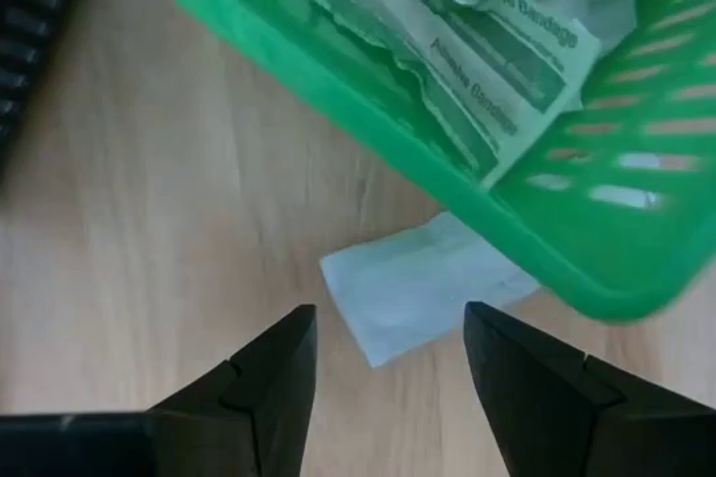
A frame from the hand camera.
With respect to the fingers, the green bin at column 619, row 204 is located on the right.
